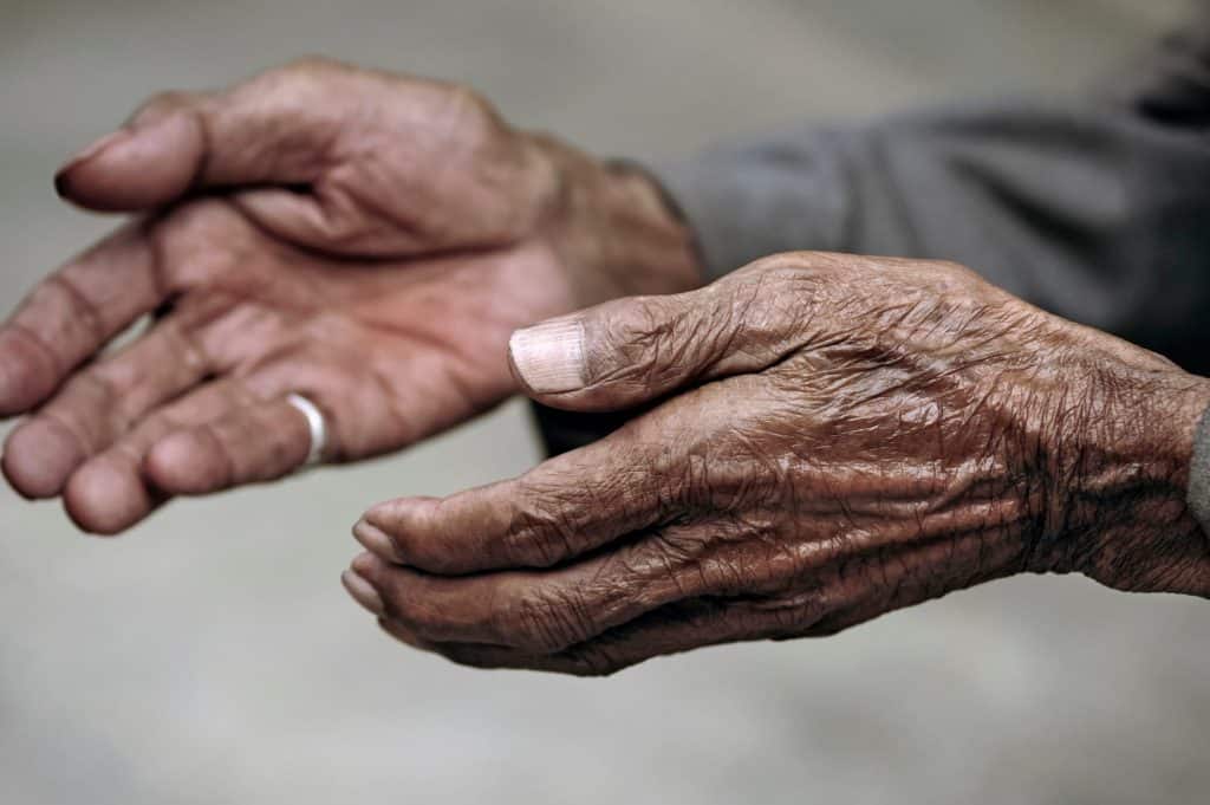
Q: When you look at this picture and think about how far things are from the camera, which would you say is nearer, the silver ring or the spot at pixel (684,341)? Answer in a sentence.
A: That would be the spot at pixel (684,341).
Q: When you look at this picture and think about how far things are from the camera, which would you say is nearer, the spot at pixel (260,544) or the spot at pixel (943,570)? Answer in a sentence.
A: That would be the spot at pixel (943,570).
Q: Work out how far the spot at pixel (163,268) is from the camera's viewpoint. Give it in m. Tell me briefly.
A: Depth: 0.614 m.
